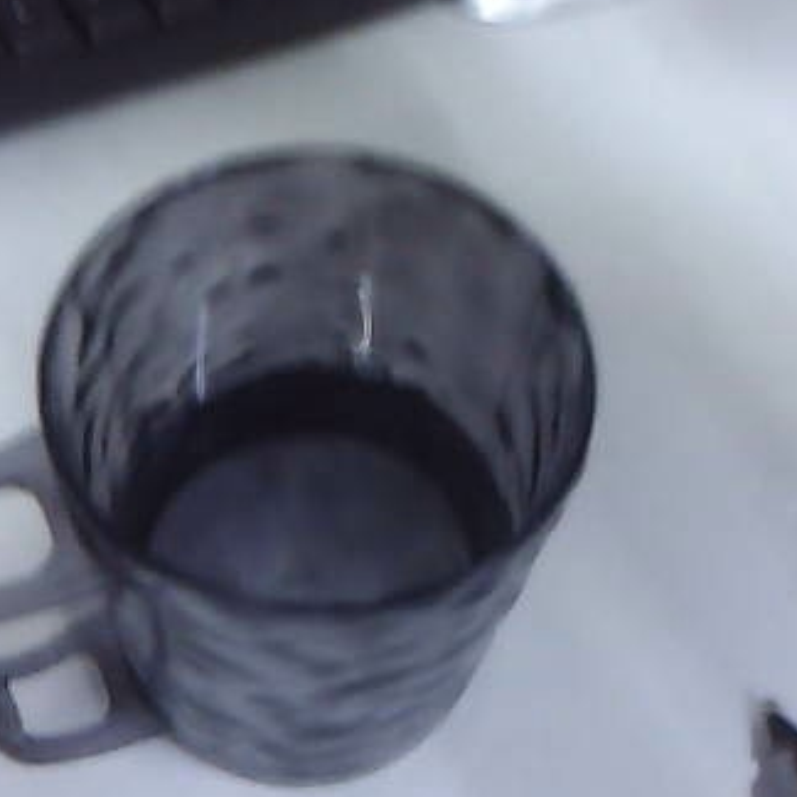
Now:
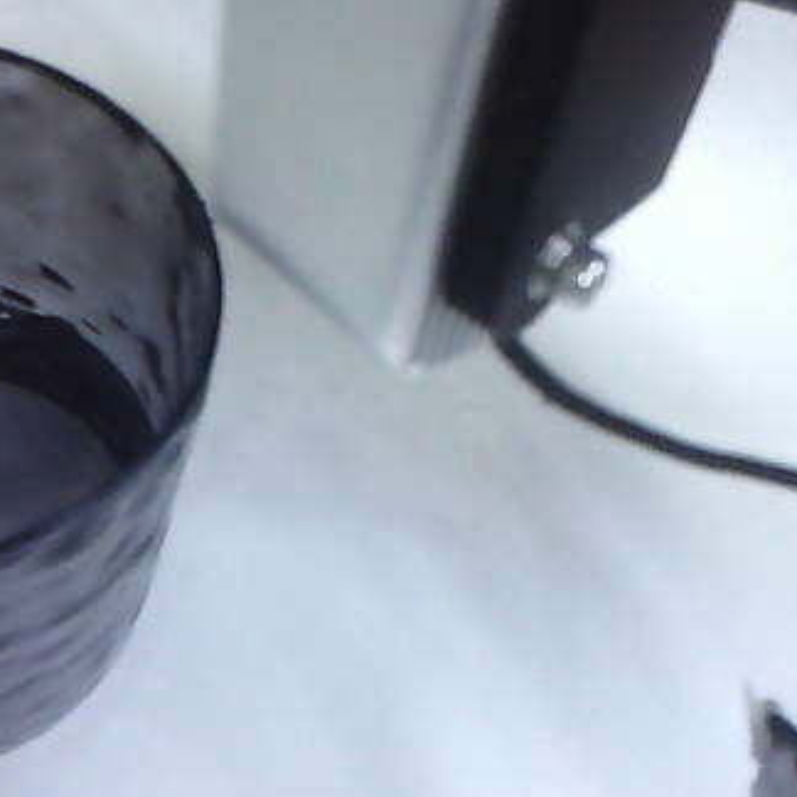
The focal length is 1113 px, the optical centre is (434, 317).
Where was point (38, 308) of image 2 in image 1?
[395, 376]
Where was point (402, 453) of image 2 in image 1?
[714, 518]
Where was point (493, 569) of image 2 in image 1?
out of view
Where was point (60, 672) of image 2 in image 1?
[426, 705]
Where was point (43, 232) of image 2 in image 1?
[412, 311]
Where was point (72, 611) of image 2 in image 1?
[454, 650]
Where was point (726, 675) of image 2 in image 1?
out of view
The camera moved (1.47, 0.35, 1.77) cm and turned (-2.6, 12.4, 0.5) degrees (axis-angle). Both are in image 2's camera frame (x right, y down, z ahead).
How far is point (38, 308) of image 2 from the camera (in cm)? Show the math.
Same point in image 1: (395, 376)
Lens distortion: small
Corrected for the turn = (395, 376) rotated by (2.6, -12.4, -0.5) degrees = (149, 328)
Shift in x = 149 − 38 = 111 px
Pixels from centre = 149 − 434 = -285 px
Depth = (focal length × move right − pixels from centre × move ahead) / shift = (1113 × 1.47 − (-285) × 1.77) / 111 = (1636.11 − (-504.45)) / 111 = 2140.56 / 111 = 19.3 cm
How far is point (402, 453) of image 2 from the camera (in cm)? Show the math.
Same point in image 1: (714, 518)
Lens distortion: small
Corrected for the turn = (714, 518) rotated by (2.6, -12.4, -0.5) degrees = (468, 460)
Shift in x = 468 − 402 = 66 px
Pixels from centre = 468 − 434 = 34 px
Depth = (focal length × move right − pixels from centre × move ahead) / shift = (1113 × 1.47 − 34 × 1.77) / 66 = (1636.11 − 60.18) / 66 = 1575.93 / 66 = 23.9 cm
